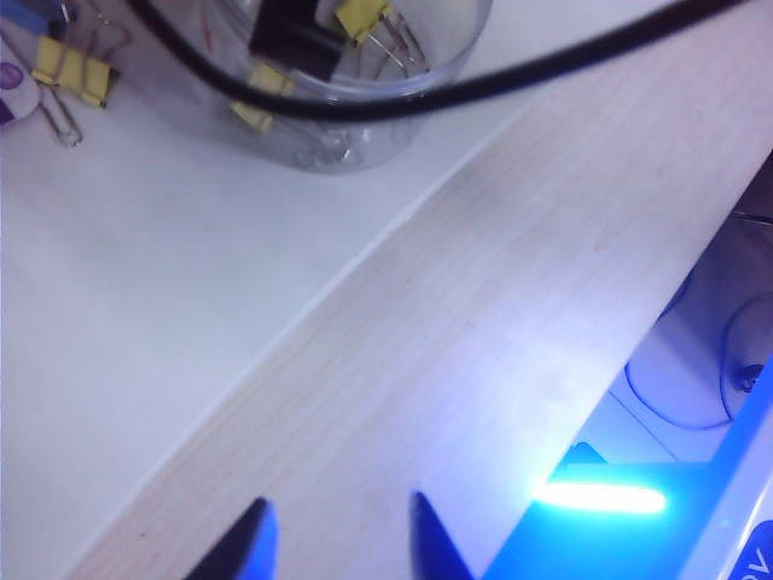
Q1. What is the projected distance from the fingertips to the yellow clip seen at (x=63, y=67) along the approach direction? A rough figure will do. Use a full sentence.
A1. In the gripper's forward direction, the gap from the tips to the yellow clip seen at (x=63, y=67) measures 15 cm.

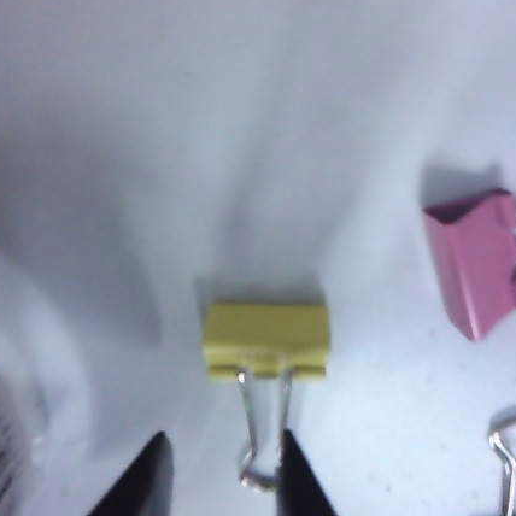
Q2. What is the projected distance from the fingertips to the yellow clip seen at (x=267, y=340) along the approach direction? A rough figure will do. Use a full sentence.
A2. In the gripper's forward direction, the gap from the tips to the yellow clip seen at (x=267, y=340) measures 2 cm.

